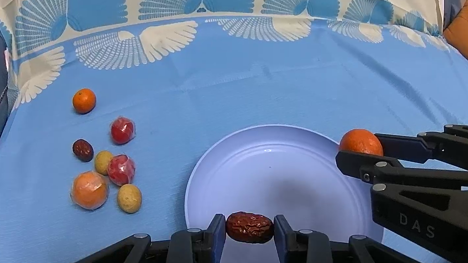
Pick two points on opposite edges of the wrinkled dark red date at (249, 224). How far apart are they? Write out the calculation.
Physical size: about 1.8 cm
Edges: (247, 242), (252, 213)
Apparent size = sqrt((252 - 247)^2 + (242 - 213)^2) = 29 px
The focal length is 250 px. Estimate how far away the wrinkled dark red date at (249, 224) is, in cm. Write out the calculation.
Depth = focal length * physical size / apparent size = 250 * 1.8 / 29 = 15.5 cm
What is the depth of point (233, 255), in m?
0.207
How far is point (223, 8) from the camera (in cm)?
50.0
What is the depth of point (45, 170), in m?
0.233
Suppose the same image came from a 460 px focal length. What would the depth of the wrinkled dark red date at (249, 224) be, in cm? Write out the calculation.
Depth = focal length * physical size / apparent size = 460 * 1.8 / 29 = 28.6 cm
